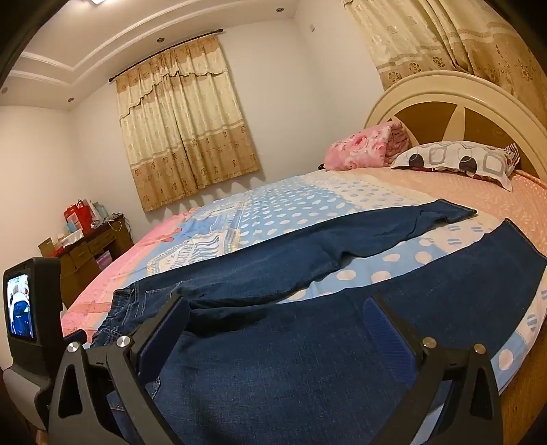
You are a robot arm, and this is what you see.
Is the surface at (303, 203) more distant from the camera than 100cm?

No.

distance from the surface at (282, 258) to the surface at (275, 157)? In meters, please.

About 2.019m apart.

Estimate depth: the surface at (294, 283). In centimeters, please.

About 32.8cm from the camera.

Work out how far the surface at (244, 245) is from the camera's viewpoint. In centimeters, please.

It's roughly 56.4cm from the lens.

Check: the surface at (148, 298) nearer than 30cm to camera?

No.

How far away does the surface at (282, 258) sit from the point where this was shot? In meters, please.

Somewhere near 0.424m.

